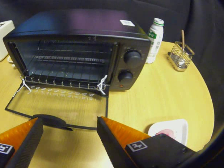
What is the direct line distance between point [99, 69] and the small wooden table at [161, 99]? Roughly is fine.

The estimated distance from the small wooden table at [161, 99] to point [99, 69] is 23 cm.

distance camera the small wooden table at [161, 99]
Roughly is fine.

The small wooden table at [161, 99] sits 36 cm from the camera.

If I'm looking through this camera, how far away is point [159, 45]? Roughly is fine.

The estimated depth of point [159, 45] from the camera is 42 cm.

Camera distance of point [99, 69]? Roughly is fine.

The depth of point [99, 69] is 37 cm.

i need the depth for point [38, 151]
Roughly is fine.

The depth of point [38, 151] is 21 cm.

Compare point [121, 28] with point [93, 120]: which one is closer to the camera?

Of the two, point [121, 28] and point [93, 120], the one nearest the camera is point [121, 28].

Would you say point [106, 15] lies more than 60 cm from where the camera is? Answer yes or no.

no

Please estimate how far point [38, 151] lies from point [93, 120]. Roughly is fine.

Going straight from point [38, 151] to point [93, 120] covers 17 cm.

